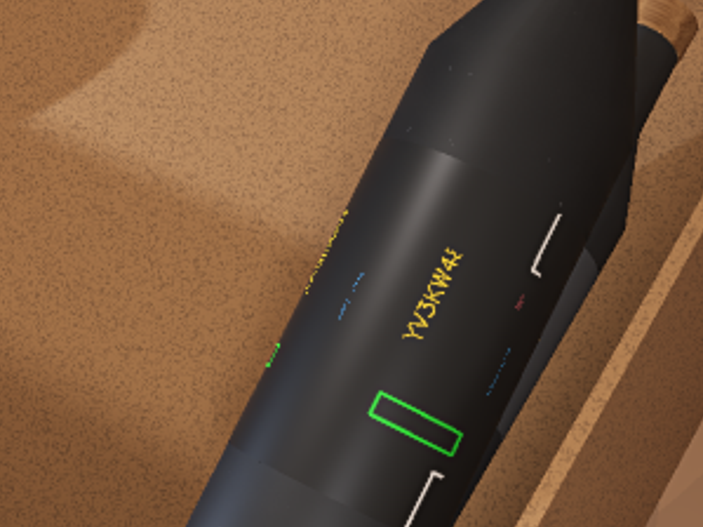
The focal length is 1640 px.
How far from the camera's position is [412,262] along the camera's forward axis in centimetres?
50.3

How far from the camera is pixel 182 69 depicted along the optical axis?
2.472 ft

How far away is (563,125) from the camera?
508 mm

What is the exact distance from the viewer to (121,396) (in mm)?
678

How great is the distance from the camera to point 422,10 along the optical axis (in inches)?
29.00

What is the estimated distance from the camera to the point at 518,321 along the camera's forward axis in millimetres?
512

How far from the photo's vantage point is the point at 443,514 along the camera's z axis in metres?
0.514
